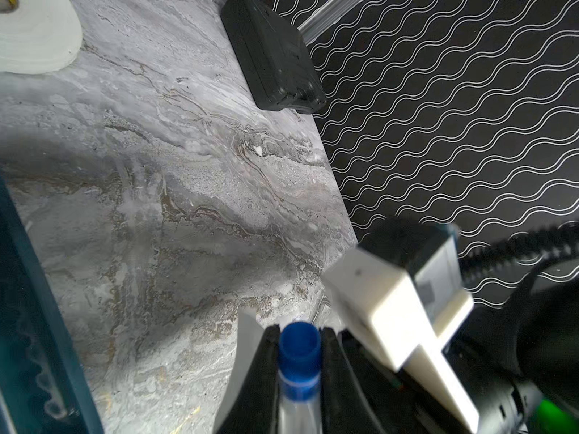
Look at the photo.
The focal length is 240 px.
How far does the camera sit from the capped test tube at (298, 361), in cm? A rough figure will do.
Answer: 8 cm.
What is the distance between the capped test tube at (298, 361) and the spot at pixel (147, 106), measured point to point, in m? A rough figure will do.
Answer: 0.30 m.
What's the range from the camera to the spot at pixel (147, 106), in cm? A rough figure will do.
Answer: 28 cm.
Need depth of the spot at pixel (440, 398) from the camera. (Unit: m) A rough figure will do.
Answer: 0.11 m.
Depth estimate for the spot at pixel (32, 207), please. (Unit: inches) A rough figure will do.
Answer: 7 in.
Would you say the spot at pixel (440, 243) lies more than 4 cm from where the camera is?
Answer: Yep.
